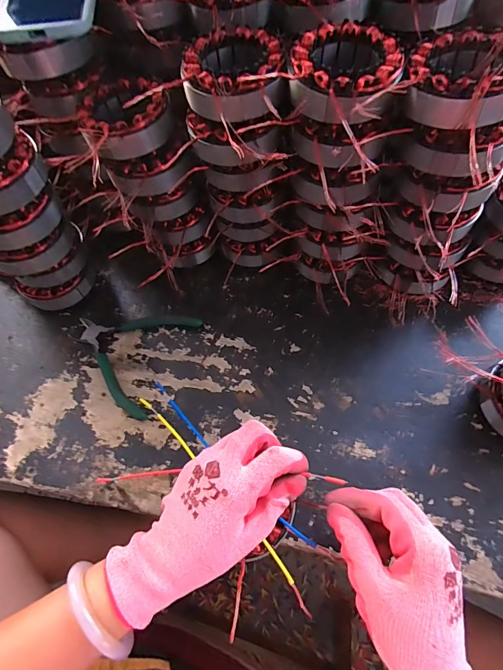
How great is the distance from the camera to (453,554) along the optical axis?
24.0 cm

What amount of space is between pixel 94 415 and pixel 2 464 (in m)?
0.096

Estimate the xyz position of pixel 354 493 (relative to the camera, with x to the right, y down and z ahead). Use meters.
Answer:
(0.077, 0.118, 0.267)

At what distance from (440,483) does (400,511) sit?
117 mm

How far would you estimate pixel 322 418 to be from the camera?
371mm

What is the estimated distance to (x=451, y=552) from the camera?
0.239m

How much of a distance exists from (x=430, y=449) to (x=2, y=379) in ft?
1.542

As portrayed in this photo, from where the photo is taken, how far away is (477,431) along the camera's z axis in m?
0.355

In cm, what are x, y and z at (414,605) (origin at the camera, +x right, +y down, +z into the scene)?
(10.0, 16.7, 22.0)

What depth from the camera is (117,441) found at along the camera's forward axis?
1.208 ft

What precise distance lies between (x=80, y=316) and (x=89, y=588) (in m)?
0.295

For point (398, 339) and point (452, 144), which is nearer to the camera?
point (452, 144)

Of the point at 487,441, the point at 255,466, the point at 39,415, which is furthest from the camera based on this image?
the point at 39,415

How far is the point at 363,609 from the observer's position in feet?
0.762

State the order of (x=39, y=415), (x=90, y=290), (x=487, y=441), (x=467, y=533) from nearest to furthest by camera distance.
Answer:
(x=467, y=533), (x=487, y=441), (x=39, y=415), (x=90, y=290)

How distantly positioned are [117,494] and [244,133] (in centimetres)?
34.9

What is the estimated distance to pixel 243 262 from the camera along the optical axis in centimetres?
45.3

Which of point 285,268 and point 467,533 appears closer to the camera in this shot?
point 467,533

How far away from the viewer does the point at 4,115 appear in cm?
27.9

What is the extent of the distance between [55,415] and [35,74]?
1.089 feet

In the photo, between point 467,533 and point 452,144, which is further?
point 467,533

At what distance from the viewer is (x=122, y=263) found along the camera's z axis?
49.3 centimetres

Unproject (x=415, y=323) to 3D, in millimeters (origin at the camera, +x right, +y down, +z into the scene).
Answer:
(191, -13, 416)
